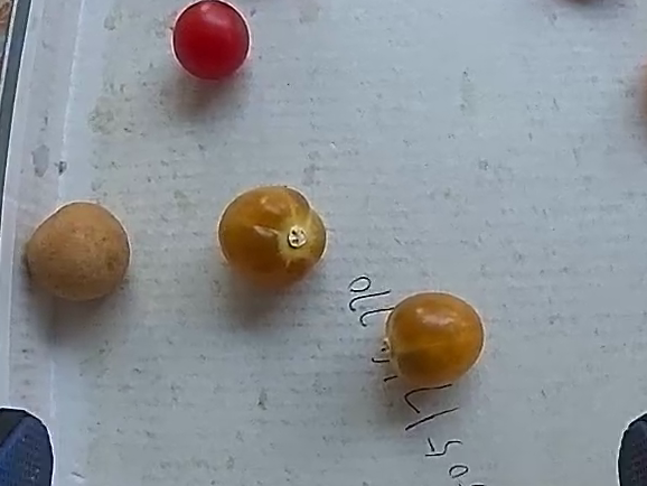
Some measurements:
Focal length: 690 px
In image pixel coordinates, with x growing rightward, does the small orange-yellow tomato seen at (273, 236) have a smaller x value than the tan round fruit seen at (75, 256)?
No.
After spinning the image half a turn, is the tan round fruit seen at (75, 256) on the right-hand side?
Yes.
